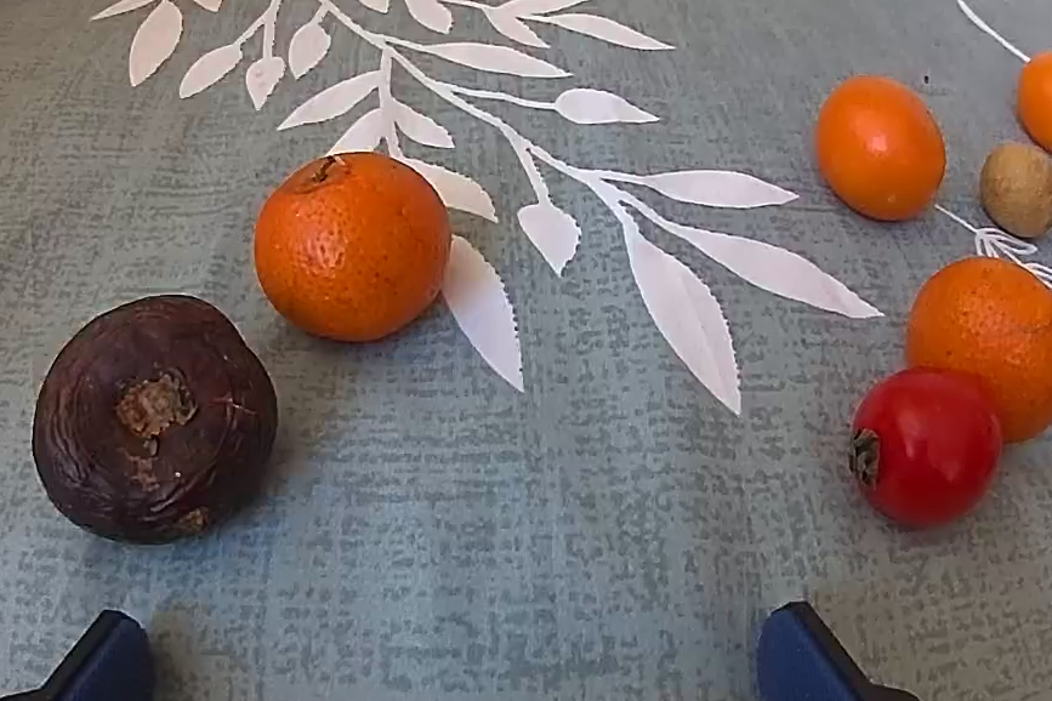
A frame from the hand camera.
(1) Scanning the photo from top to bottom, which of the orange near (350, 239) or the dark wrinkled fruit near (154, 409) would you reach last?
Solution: The dark wrinkled fruit.
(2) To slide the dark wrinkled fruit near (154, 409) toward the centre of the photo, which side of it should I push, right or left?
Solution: Left.
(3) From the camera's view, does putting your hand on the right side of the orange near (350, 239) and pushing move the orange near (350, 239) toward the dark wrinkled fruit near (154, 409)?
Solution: Yes.
